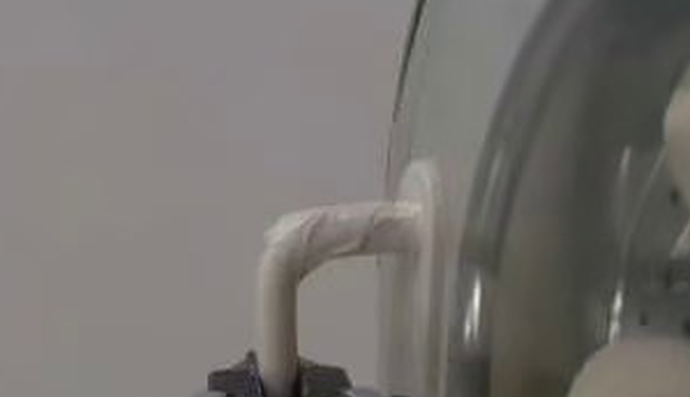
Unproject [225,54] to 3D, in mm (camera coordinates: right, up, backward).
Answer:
(-89, 105, -549)

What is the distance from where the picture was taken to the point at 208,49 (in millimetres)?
547

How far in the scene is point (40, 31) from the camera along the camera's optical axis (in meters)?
0.514

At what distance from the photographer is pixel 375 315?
0.561 meters

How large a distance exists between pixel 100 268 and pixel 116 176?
0.215 ft

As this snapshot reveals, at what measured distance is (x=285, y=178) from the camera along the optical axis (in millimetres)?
544

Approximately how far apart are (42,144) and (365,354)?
273 millimetres

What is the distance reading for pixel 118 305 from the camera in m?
0.498

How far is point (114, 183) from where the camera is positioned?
513 mm

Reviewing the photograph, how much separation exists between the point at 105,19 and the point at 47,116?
0.274 feet

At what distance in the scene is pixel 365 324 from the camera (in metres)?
0.559

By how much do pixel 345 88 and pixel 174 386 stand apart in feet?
0.801

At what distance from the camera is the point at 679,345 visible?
0.304 meters

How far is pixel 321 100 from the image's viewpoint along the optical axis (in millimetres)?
559

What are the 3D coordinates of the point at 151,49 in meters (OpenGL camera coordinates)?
(-0.141, 0.108, -0.537)

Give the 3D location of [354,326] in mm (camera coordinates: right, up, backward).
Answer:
(4, -92, -558)

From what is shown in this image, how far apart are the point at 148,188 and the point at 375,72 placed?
7.34 inches
